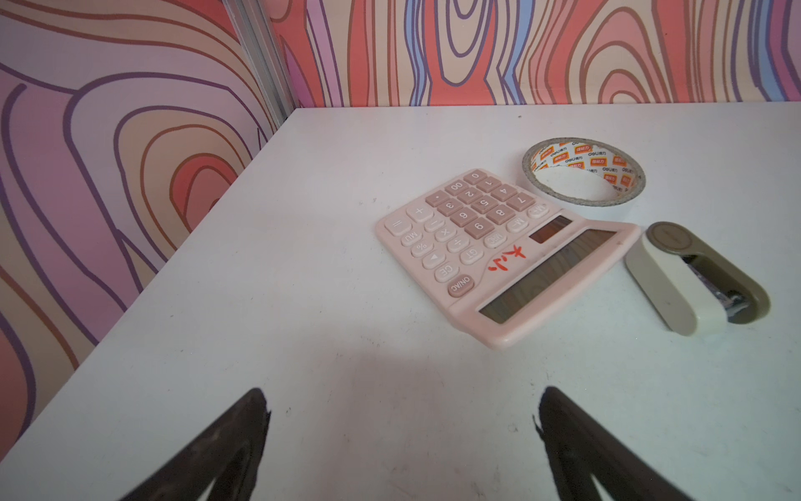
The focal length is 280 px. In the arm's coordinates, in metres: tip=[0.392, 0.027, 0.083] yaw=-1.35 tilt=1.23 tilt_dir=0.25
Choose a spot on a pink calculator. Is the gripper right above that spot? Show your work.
Pink calculator: pixel (499, 256)
Going straight down, the gripper lands at: (411, 453)
Gap right in the picture ~ 0.061 m
Gap up in the picture ~ 0.094 m
Picture right, in the arm's axes = (cos(yaw), sin(yaw)) = (cos(-1.35), sin(-1.35)) = (0.219, -0.976)
Picture up, in the arm's axes = (-sin(yaw), cos(yaw)) = (0.976, 0.219)
Move = gap right * picture right + gap up * picture up = 0.061 * (0.219, -0.976) + 0.094 * (0.976, 0.219) = (0.105, -0.039) m
New position = tip + move = (0.392, 0.027) + (0.105, -0.039) = (0.497, -0.012) m
Distance to move = sqrt(0.105**2 + (-0.039)**2) = 0.112 m
Lined up (within 0.02 m)? 0.112 >= 0.02, so no
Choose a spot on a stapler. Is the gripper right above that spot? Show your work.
Stapler: pixel (693, 278)
Going straight down, the gripper lands at: (411, 453)
Gap right in the picture ~ 0.169 m
Gap up in the picture ~ 0.071 m
Picture right, in the arm's axes = (cos(yaw), sin(yaw)) = (cos(-1.35), sin(-1.35)) = (0.219, -0.976)
Picture up, in the arm's axes = (-sin(yaw), cos(yaw)) = (0.976, 0.219)
Move = gap right * picture right + gap up * picture up = 0.169 * (0.219, -0.976) + 0.071 * (0.976, 0.219) = (0.106, -0.149) m
New position = tip + move = (0.392, 0.027) + (0.106, -0.149) = (0.498, -0.122) m
Distance to move = sqrt(0.106**2 + (-0.149)**2) = 0.183 m
Lined up (within 0.02 m)? 0.183 >= 0.02, so no
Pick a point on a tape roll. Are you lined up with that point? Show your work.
Tape roll: pixel (583, 173)
Going straight down, the gripper lands at: (411, 453)
Gap right in the picture ~ 0.166 m
Gap up in the picture ~ 0.195 m
Picture right, in the arm's axes = (cos(yaw), sin(yaw)) = (cos(-1.35), sin(-1.35)) = (0.219, -0.976)
Picture up, in the arm's axes = (-sin(yaw), cos(yaw)) = (0.976, 0.219)
Move = gap right * picture right + gap up * picture up = 0.166 * (0.219, -0.976) + 0.195 * (0.976, 0.219) = (0.227, -0.119) m
New position = tip + move = (0.392, 0.027) + (0.227, -0.119) = (0.619, -0.092) m
Distance to move = sqrt(0.227**2 + (-0.119)**2) = 0.256 m
Lined up (within 0.02 m)? 0.256 >= 0.02, so no
